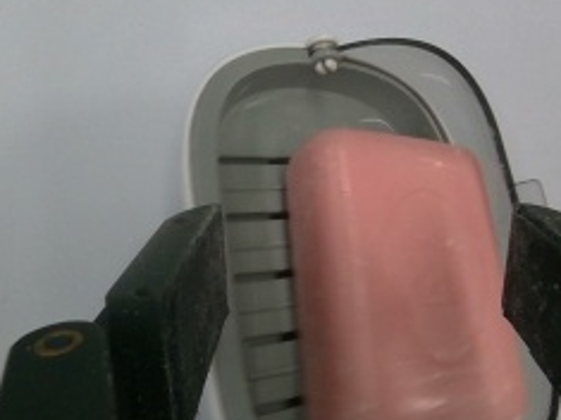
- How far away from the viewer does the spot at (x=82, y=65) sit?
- Approximately 20 centimeters
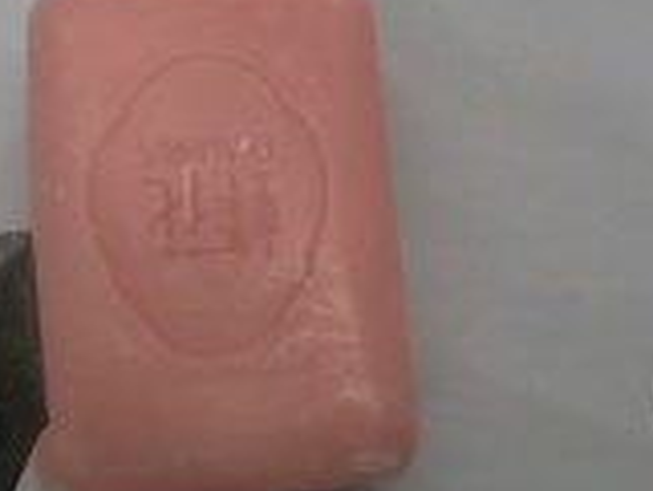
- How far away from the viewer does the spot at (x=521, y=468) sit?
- Approximately 14 centimeters
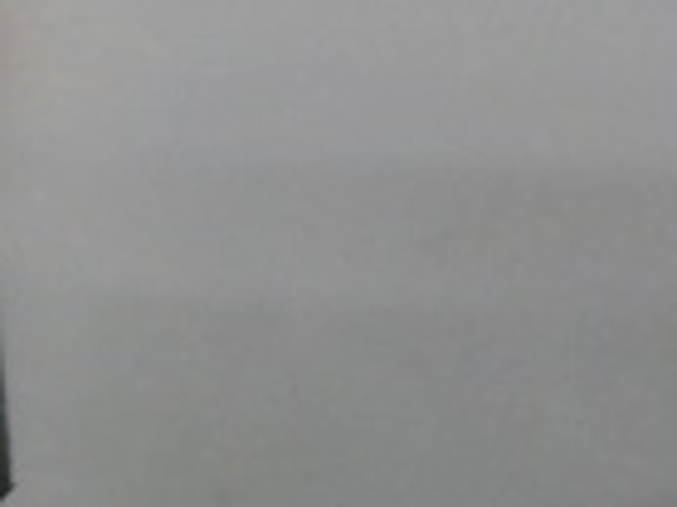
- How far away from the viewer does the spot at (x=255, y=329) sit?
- Approximately 14 centimeters
